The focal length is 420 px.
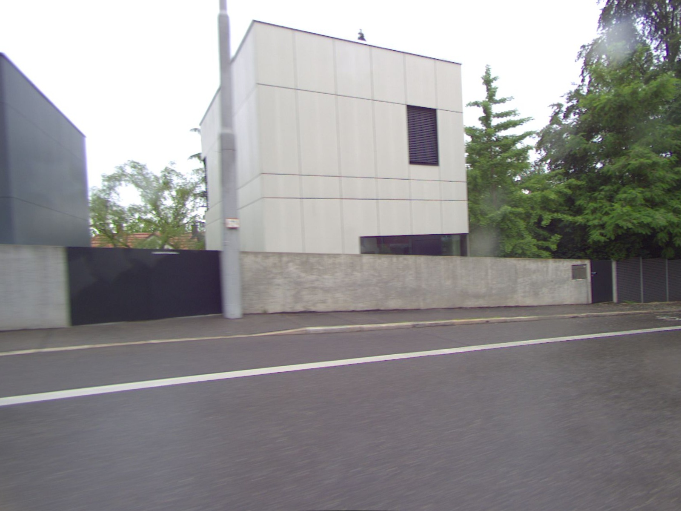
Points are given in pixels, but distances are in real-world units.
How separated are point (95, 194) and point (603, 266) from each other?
25.2 m

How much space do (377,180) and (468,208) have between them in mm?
5657

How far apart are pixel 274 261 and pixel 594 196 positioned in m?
12.9

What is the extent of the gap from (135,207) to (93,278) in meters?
18.7

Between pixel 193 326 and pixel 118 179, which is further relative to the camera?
pixel 118 179

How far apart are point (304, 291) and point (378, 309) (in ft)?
6.50

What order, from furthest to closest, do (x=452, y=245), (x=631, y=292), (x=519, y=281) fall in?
(x=452, y=245) → (x=631, y=292) → (x=519, y=281)

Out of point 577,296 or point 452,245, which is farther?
point 452,245

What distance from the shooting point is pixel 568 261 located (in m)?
14.0

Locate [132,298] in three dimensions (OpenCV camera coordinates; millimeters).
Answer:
(-3983, 795, 8130)

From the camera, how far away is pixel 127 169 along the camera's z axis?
2611 cm

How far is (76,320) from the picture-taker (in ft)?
25.1

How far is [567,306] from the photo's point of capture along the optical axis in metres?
12.5

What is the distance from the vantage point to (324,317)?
894cm

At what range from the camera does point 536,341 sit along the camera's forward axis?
7.49 metres

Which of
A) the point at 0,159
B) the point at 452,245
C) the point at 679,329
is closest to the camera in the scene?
the point at 679,329

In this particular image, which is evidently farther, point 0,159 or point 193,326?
point 0,159

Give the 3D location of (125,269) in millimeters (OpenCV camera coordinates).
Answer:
(-4073, 252, 8062)

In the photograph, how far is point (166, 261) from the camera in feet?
27.6

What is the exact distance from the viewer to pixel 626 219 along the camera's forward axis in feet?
46.4

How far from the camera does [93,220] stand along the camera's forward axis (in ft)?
78.5

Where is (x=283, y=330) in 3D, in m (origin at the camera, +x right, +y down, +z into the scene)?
(-1.05, 1.32, 7.71)

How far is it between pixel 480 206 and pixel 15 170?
1430cm
